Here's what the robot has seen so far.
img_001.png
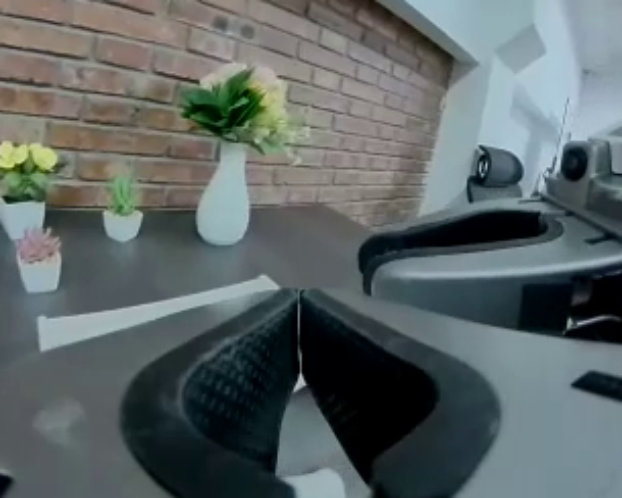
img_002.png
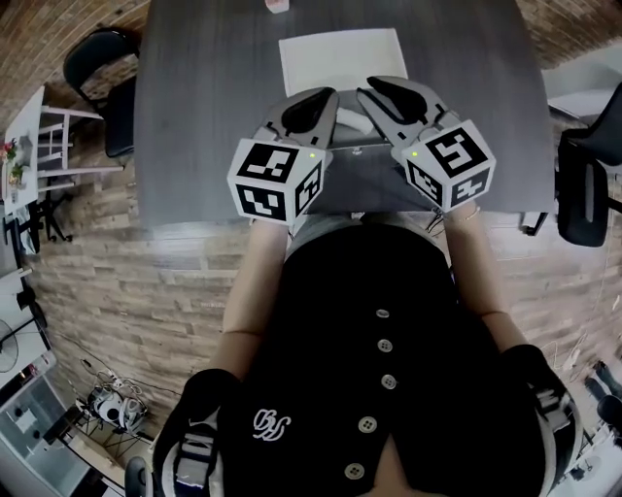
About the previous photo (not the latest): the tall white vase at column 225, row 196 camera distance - 55.6 cm
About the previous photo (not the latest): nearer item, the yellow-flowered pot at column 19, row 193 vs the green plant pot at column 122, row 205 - the yellow-flowered pot
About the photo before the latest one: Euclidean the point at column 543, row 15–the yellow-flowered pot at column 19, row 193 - 189.7 cm
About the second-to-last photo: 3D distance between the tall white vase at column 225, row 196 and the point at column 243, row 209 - 4.7 cm
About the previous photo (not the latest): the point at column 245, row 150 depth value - 53.2 cm
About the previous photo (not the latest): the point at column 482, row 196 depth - 113.5 cm
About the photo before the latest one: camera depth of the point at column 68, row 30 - 35.3 cm
